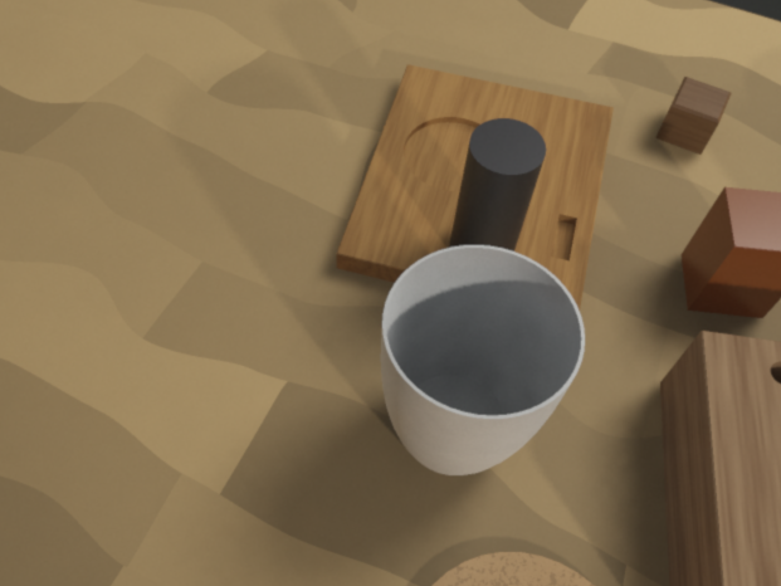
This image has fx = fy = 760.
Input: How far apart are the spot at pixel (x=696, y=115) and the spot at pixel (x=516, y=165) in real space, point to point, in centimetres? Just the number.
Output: 14.8
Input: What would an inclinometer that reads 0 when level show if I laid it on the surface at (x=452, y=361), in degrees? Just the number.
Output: 74
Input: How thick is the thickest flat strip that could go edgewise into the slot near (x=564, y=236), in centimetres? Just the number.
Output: 0.9
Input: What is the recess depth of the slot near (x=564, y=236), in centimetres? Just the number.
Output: 0.5
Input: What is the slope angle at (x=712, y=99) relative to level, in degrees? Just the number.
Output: 0
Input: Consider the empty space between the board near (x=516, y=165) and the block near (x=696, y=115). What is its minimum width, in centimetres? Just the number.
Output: 2.6
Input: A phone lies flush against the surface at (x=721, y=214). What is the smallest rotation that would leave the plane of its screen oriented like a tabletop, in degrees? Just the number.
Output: 90
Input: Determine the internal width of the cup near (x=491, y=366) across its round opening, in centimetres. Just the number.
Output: 6.4
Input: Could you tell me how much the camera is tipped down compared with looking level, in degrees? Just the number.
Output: 56
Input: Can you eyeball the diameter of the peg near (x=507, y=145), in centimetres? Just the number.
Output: 3.0
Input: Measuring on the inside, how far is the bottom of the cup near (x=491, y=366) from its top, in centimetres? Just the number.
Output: 7.7
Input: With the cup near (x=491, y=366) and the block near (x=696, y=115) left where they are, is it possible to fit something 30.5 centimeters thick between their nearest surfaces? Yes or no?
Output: no
